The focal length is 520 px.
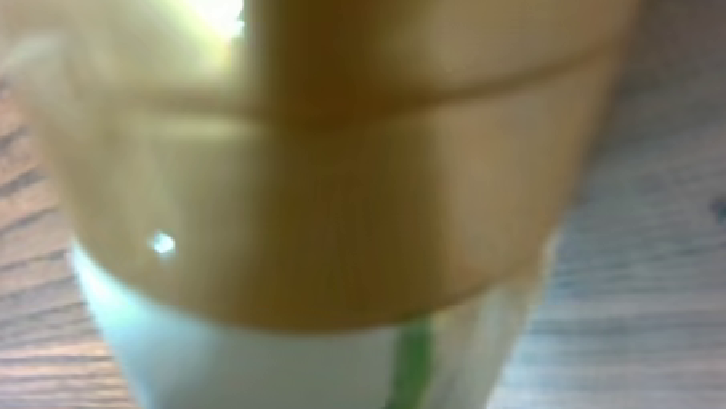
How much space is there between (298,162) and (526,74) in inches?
1.45

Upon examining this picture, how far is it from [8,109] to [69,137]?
0.042 feet

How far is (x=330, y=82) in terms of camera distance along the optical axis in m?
0.074

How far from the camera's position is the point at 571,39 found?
67 millimetres

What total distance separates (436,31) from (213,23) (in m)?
0.031

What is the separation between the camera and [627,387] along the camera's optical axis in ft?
0.373

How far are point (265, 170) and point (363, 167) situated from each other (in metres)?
0.017

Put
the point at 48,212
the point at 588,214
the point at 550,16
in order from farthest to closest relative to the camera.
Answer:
1. the point at 48,212
2. the point at 588,214
3. the point at 550,16

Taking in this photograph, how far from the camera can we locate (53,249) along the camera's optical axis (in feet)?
0.382

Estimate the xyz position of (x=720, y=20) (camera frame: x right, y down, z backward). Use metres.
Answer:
(0.044, -0.023, -0.066)

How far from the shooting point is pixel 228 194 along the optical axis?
9.1cm

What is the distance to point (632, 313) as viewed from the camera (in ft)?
0.327

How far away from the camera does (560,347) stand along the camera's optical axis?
10.9 cm

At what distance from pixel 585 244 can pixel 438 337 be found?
0.112 feet

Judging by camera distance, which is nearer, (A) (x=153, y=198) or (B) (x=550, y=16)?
(B) (x=550, y=16)

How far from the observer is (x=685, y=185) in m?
0.081

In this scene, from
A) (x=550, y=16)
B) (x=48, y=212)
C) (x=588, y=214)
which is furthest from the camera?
(x=48, y=212)

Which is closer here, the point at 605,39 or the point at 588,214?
the point at 605,39

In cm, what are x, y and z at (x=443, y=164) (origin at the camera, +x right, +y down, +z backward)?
(1.2, -0.6, -8.1)

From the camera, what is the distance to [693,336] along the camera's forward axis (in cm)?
10.1

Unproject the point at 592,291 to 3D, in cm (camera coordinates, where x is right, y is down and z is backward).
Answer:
(4.1, 1.6, -9.8)

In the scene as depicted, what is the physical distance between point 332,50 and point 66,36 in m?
0.043
